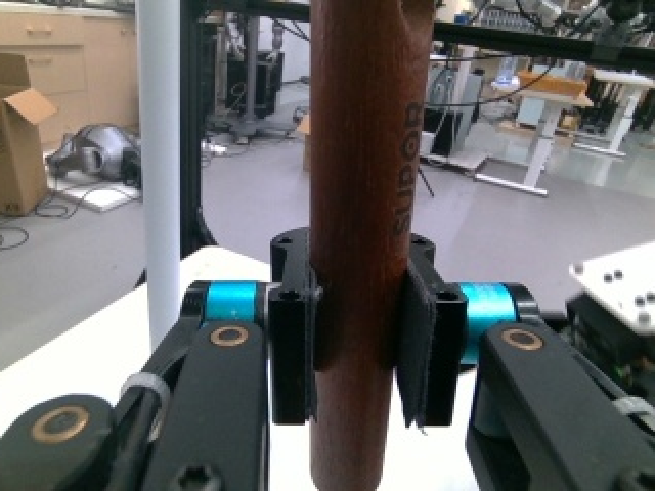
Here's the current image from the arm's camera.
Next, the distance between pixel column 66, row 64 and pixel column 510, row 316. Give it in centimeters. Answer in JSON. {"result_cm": 302.5}
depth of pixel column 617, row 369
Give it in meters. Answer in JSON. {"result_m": 0.276}
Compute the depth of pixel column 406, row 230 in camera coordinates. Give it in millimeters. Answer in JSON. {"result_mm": 88}
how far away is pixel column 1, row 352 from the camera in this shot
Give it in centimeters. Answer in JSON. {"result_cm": 122.8}
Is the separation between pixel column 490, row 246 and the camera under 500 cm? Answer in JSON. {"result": true}
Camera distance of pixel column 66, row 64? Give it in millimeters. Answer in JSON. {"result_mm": 2459}
